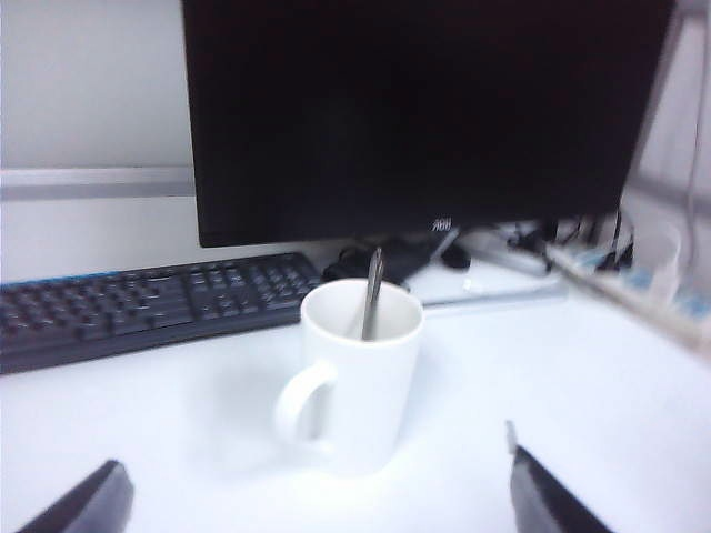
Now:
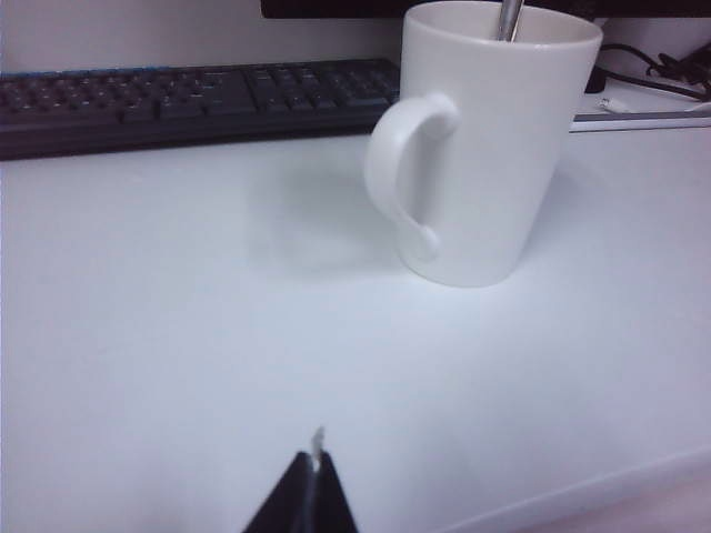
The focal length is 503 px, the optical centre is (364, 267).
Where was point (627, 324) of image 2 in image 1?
[464, 501]
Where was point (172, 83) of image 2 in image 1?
[122, 293]
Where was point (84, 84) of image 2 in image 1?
[46, 298]
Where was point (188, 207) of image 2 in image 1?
[138, 417]
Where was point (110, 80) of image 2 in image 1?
[67, 292]
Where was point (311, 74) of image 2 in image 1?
[238, 276]
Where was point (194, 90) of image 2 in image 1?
[141, 301]
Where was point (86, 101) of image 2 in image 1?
[48, 319]
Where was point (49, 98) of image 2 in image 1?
[16, 316]
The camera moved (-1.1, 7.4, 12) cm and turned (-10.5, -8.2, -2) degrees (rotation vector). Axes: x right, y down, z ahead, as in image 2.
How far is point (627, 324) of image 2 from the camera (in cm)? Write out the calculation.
In image 1: (464, 501)
Lens distortion: small
With the camera's turn undone = (464, 501) rotated by (10.5, 8.2, 2) degrees = (526, 407)
Disparity in x = 526 - 627 = -101 px
Pixels from centre = 526 - 364 = 162 px
Depth = (focal length × move right - pixels from centre × move ahead) / disparity = (503 × (-1.1) - 162 × 12) / (-101) = (-553.3 - 1944) / (-101) = -2497.3 / (-101) = 24.7 cm
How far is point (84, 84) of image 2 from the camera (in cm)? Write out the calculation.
In image 1: (46, 298)
Lens distortion: small
With the camera's turn undone = (46, 298) rotated by (10.5, 8.2, 2) degrees = (138, 197)
Disparity in y = 197 - 84 = 113 px
Pixels from centre = 197 - 267 = -70 px
Depth = (focal length × move down - pixels from centre × move ahead) / disparity = (503 × 7.4 - (-70) × 12) / 113 = (3722.2 - (-840)) / 113 = 4562.2 / 113 = 40.4 cm
